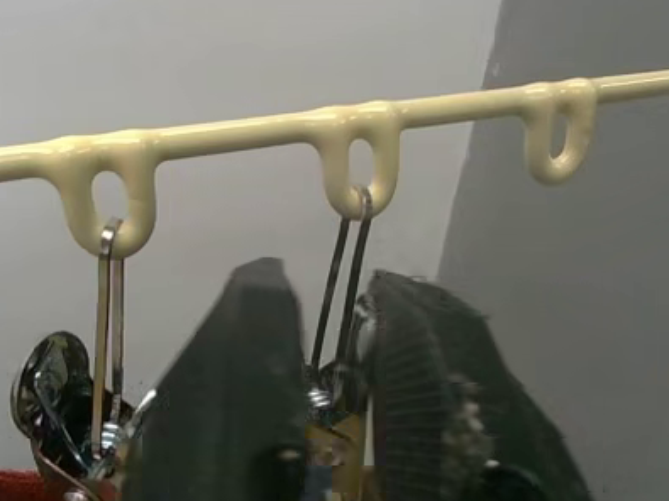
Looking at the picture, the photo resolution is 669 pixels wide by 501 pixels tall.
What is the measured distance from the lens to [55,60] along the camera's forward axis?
608 mm

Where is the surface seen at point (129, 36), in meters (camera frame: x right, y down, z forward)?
(-0.197, -0.205, 0.625)

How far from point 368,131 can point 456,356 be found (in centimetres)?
7.9

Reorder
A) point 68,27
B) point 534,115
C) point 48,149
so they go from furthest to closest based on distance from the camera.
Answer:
point 68,27 → point 534,115 → point 48,149

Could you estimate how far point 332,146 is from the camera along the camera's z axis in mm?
143

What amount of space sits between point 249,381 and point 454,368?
23mm

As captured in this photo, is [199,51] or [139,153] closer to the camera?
[139,153]

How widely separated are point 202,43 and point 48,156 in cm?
58.3

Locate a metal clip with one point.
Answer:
(332, 408)

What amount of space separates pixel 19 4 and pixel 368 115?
1.782 feet

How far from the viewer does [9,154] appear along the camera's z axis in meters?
0.12

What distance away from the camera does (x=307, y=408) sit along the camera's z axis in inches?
2.72

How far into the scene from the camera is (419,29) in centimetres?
76.3

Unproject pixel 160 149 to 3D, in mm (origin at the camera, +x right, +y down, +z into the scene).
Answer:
(-33, -19, 125)

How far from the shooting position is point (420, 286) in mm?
94

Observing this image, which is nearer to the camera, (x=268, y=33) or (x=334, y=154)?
(x=334, y=154)

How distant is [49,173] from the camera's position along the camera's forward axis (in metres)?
0.12

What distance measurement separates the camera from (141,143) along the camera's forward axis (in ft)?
0.39
